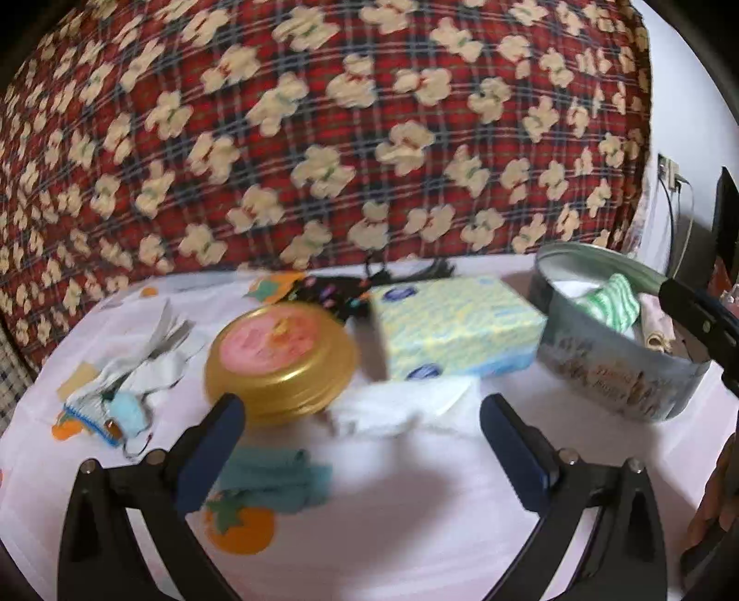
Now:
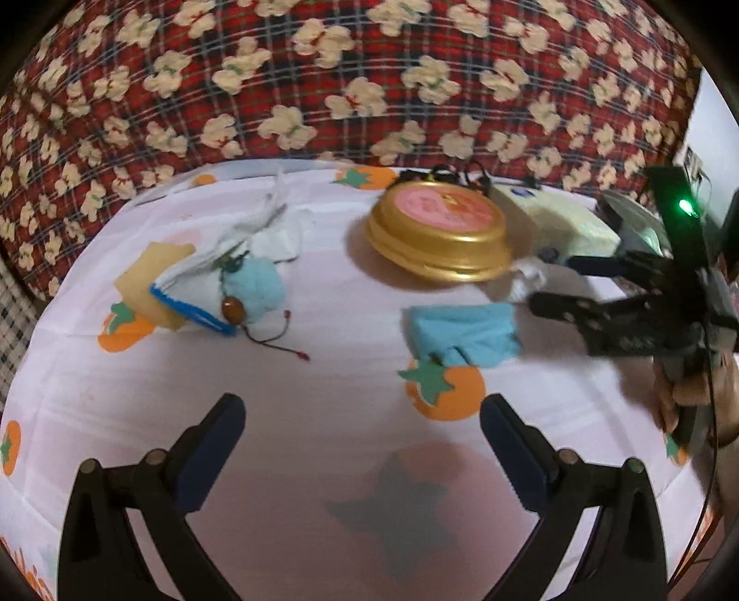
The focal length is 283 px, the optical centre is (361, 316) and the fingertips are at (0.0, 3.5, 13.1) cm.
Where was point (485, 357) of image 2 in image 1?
[279, 503]
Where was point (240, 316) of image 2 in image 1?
[119, 434]
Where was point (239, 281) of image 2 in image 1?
[114, 409]
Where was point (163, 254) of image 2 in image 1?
[85, 375]
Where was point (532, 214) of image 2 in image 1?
[390, 327]
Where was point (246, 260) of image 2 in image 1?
[116, 393]
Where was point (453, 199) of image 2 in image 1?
[286, 325]
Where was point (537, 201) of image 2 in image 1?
[412, 303]
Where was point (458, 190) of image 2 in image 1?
[301, 310]
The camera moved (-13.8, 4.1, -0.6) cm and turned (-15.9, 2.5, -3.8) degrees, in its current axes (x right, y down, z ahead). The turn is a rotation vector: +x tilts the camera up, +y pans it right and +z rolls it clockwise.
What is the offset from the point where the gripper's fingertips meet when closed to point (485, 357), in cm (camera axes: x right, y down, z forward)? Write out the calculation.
Match in image 1: (279, 503)
Lens distortion: too large to triangulate
Depth ≈ 16.4 cm
Right of the camera ≈ 7.8 cm
Down from the camera ≈ 2.6 cm
Offset = (right, down, depth) - fingertips = (7.8, 2.6, 16.4) - (0.0, 3.5, 13.1) = (7.8, -0.9, 3.3) cm
Between the fingers? no
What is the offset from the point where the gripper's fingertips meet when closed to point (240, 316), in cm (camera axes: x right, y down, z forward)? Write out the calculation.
Match in image 1: (119, 434)
Lens distortion: too large to triangulate
Depth ≈ 17.2 cm
Right of the camera ≈ -7.9 cm
Down from the camera ≈ 0.0 cm
Offset = (right, down, depth) - fingertips = (-7.9, 0.0, 17.2) - (0.0, 3.5, 13.1) = (-7.9, -3.5, 4.1) cm
Between the fingers? no
